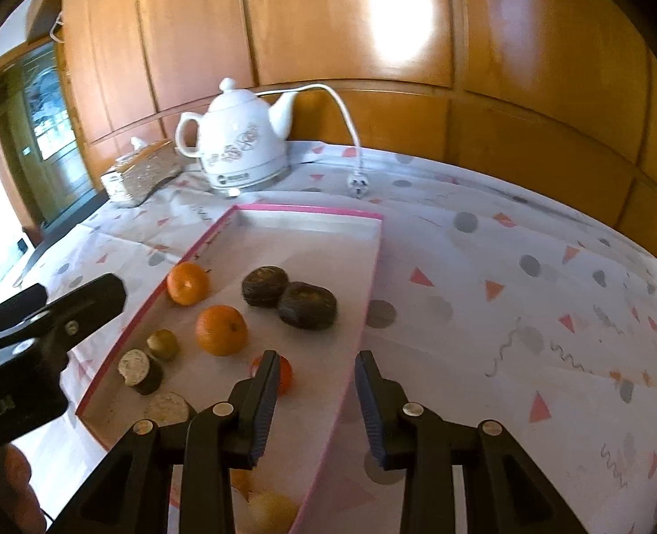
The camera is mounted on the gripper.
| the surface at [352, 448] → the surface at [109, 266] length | 40cm |
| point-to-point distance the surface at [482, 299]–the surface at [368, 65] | 40cm |
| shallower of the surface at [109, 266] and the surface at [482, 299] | the surface at [482, 299] |
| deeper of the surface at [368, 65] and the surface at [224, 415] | the surface at [368, 65] |
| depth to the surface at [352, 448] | 14cm |
